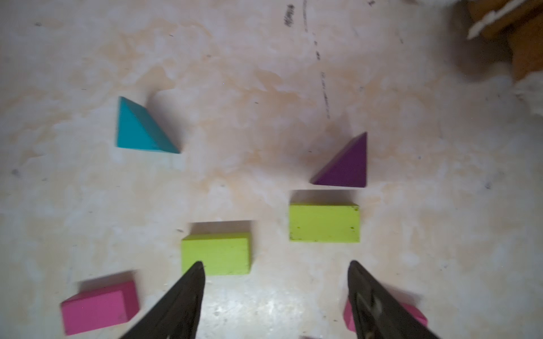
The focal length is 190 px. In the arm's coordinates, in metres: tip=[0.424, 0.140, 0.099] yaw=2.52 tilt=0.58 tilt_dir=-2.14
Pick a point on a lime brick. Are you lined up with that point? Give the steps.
Lime brick: pixel (324, 223)
Spot straight below the gripper: (277, 235)
Offset right in the image ≈ 0.040 m
Offset up in the image ≈ 0.014 m
Image right, in the arm's axes = (cos(yaw), sin(yaw)) = (cos(2.52), sin(2.52)) = (-0.813, 0.582)
Image up, in the arm's axes = (-sin(yaw), cos(yaw)) = (-0.582, -0.813)
Move = offset right * image right + offset up * image up = 0.040 * (-0.813, 0.582) + 0.014 * (-0.582, -0.813) = (-0.041, 0.012) m
Goal = tip + move = (0.424, 0.140) + (-0.041, 0.012) = (0.383, 0.152) m
Length of the move = sqrt((-0.041)^2 + 0.012^2) = 0.043 m
Lined up (within 0.02 m)? 0.043 >= 0.02, so no
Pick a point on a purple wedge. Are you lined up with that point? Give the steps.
Purple wedge: pixel (347, 167)
Spot straight below the gripper: (277, 235)
Offset right in the image ≈ 0.055 m
Offset up in the image ≈ 0.057 m
Image right, in the arm's axes = (cos(yaw), sin(yaw)) = (cos(2.52), sin(2.52)) = (-0.813, 0.582)
Image up, in the arm's axes = (-sin(yaw), cos(yaw)) = (-0.582, -0.813)
Move = offset right * image right + offset up * image up = 0.055 * (-0.813, 0.582) + 0.057 * (-0.582, -0.813) = (-0.078, -0.014) m
Goal = tip + move = (0.424, 0.140) + (-0.078, -0.014) = (0.346, 0.126) m
Length of the move = sqrt((-0.078)^2 + (-0.014)^2) = 0.079 m
Lined up (within 0.02 m)? 0.079 >= 0.02, so no
